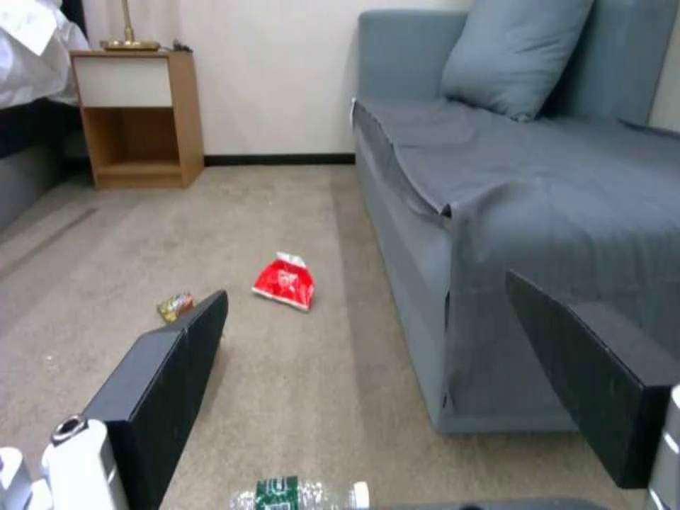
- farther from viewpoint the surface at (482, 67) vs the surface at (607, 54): The surface at (482, 67).
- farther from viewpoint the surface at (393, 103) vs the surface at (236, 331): The surface at (393, 103).
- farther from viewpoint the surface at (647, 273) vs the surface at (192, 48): The surface at (192, 48).
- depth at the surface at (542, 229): 418 mm.
